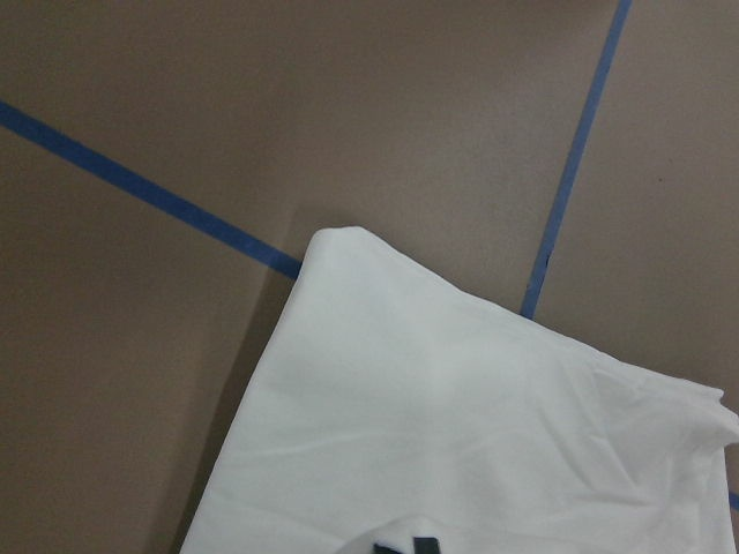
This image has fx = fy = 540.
[request] From where this photo was taken, how far away is the spot at <141, 127>, in centimetres?
[reply] around 26.3 centimetres
[request] quick q: the spot at <253, 522> under 20 centimetres from the cam? Return a boolean.
[reply] false
[request] Can you tell how far the spot at <672, 469> is from the camera, in centimetres?
[reply] around 33.6 centimetres
[request] Which is the far one, the spot at <365, 60> or the spot at <34, 158>?
[reply] the spot at <365, 60>
[request] what is distance of the spot at <281, 221> to the camera
Answer in centimetres.
[reply] around 27.9 centimetres
[request] In this picture, how far from the camera is the spot at <126, 47>, in centimetres?
[reply] around 26.6 centimetres
[request] How far is it from the spot at <281, 221> over to the spot at <34, 158>, in centimetres?
[reply] around 11.5 centimetres
